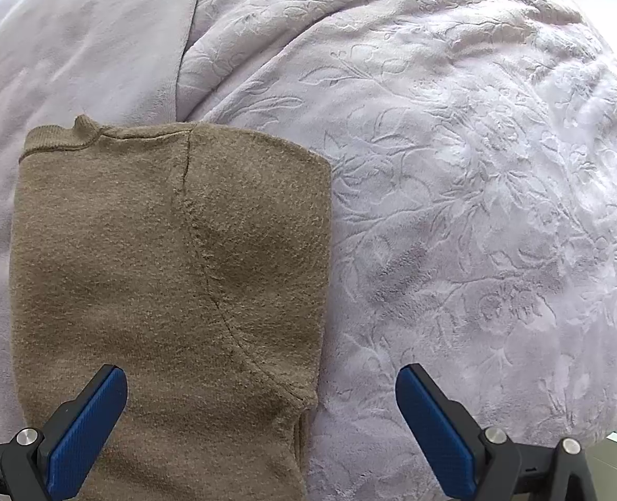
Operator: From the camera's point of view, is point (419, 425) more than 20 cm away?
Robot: no
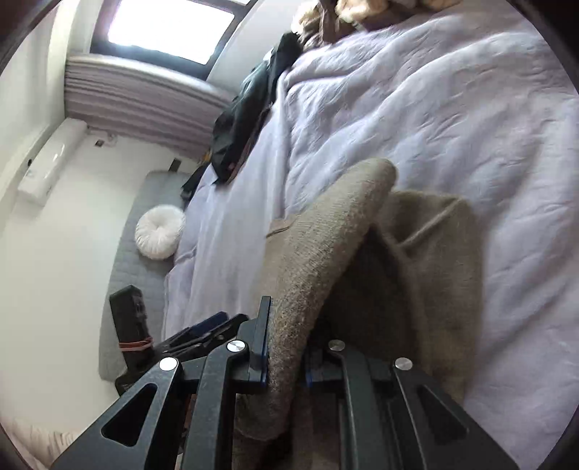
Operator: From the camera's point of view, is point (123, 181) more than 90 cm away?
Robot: yes
